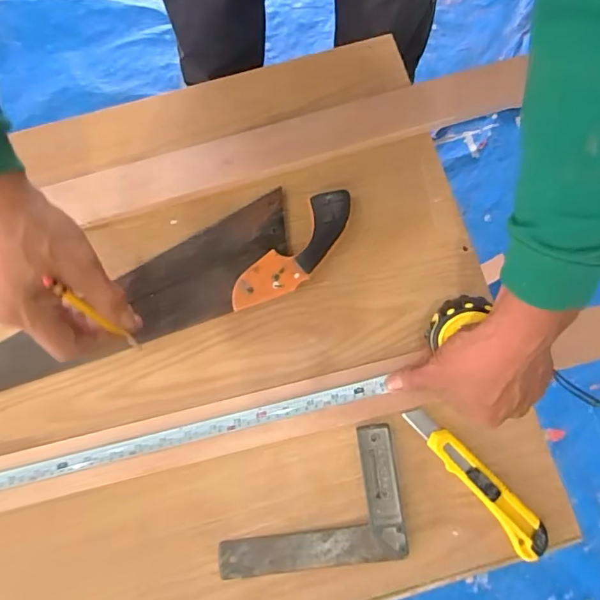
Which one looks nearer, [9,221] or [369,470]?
[9,221]

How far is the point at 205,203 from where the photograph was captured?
52.4cm

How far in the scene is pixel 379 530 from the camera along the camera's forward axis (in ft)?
1.46

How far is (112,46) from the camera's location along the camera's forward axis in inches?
51.57

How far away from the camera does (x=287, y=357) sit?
48.4cm

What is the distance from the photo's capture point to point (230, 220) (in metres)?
0.51

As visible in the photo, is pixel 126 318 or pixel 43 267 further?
pixel 126 318

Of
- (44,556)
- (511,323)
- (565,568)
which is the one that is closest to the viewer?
(511,323)

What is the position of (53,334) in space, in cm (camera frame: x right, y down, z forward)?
(-19.2, 2.7, 35.2)

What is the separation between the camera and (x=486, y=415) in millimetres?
383

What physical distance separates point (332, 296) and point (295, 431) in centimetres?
15.1

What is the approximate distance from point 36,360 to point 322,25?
1.18 meters

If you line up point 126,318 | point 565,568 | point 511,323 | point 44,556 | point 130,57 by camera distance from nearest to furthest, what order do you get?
point 511,323, point 126,318, point 44,556, point 565,568, point 130,57

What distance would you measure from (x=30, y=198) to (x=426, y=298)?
0.39 meters

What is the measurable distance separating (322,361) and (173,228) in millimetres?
228

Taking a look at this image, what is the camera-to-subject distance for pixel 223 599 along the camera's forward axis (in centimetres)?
44.2

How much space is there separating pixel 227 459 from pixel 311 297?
7.58 inches

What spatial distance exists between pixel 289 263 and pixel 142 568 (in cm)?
34.4

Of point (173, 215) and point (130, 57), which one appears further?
point (130, 57)

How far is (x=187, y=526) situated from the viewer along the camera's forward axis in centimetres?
45.5

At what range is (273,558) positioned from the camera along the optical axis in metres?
0.45

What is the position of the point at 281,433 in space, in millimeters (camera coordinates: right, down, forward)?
(-19, 137, 462)

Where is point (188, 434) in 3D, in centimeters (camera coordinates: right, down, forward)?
(-11.2, 13.6, 45.4)
